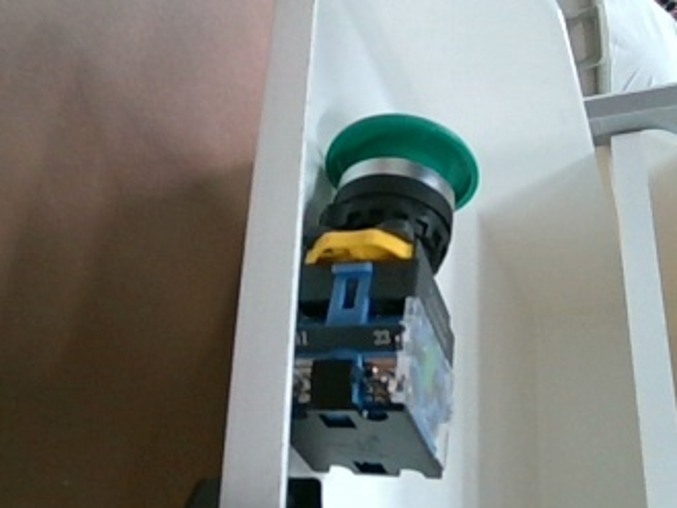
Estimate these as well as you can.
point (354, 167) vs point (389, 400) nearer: Point (389, 400)
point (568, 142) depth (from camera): 12.5 inches
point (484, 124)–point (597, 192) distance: 2.4 inches
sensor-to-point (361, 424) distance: 6.8 inches
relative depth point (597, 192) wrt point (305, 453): 5.6 inches
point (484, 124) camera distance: 12.1 inches
